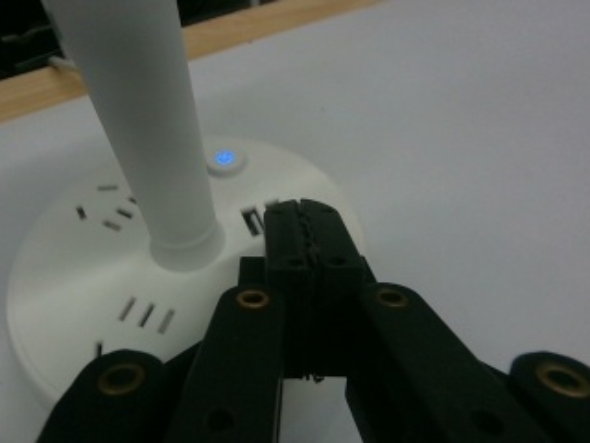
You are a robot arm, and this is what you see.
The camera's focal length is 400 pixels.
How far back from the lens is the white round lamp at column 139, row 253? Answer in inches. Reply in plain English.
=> Around 5.1 inches.
